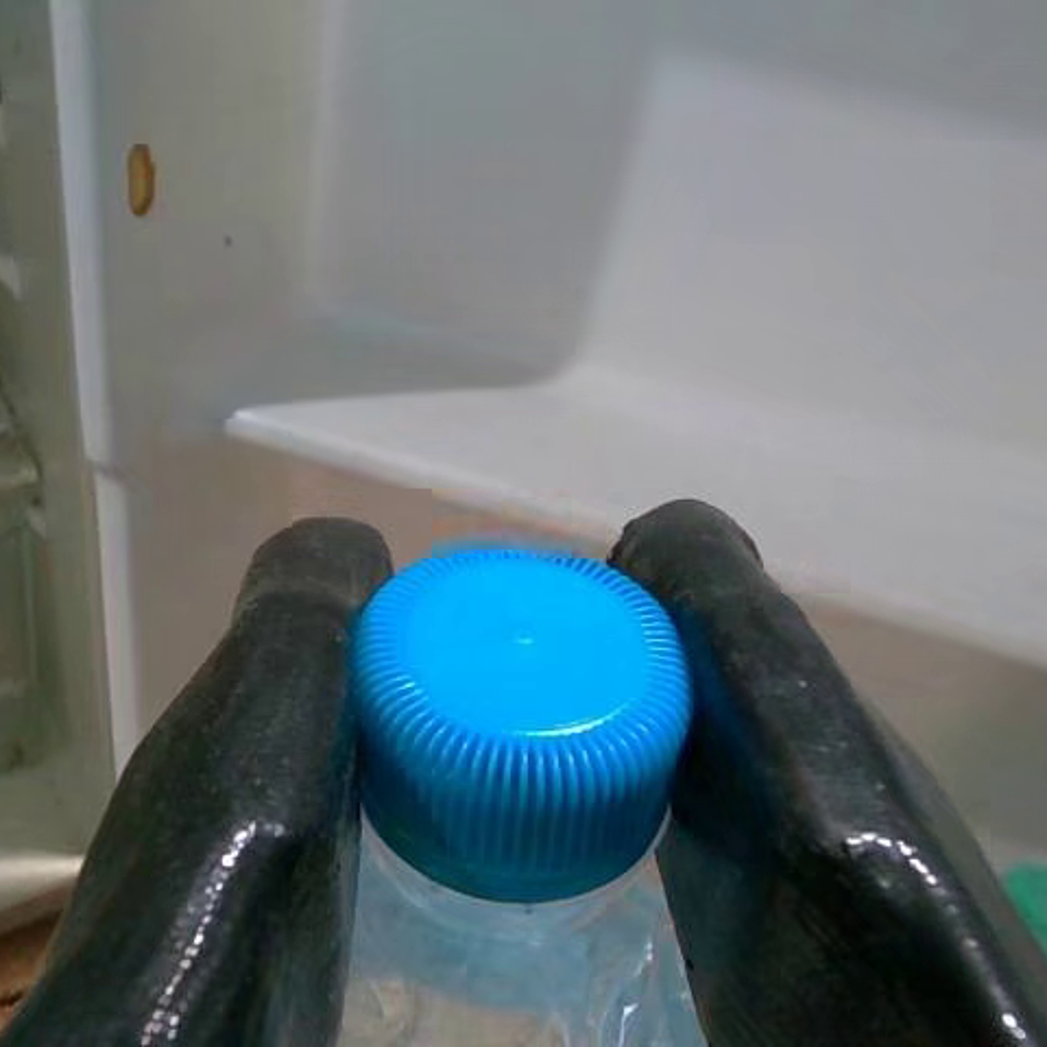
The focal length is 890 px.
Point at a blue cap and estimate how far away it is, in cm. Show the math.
Location: (522, 677)
Edge pixels: (522, 550), (522, 899)
Span in the image = 899 − 550 = 349 px
Real span ≈ 3.0 cm
Depth = focal length × real span / span in the image = 890 × 3.0 / 349 = 7.7 cm
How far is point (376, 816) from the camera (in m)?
0.075
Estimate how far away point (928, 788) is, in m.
0.060
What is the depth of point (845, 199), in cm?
20.0
